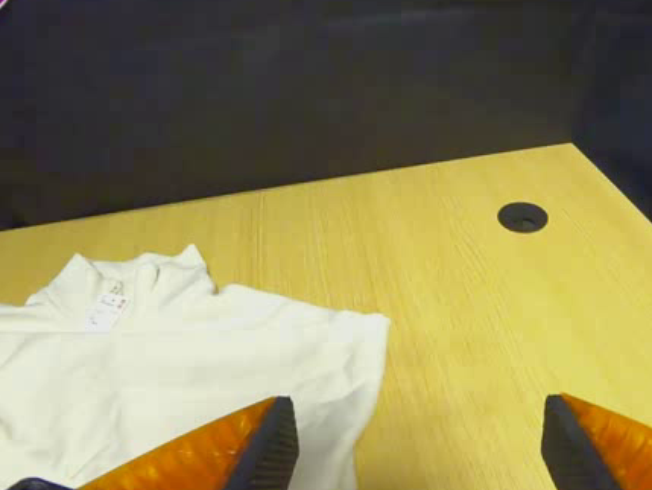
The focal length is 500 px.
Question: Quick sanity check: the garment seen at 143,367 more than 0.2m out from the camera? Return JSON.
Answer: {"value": true}

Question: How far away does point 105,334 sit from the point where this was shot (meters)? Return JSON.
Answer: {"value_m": 0.42}

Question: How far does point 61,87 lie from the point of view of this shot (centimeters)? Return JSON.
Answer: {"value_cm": 42}

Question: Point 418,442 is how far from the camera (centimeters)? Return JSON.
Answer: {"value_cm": 31}

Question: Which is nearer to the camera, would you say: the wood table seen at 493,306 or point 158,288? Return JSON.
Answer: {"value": "wood table seen at 493,306"}

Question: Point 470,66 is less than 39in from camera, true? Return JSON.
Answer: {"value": true}

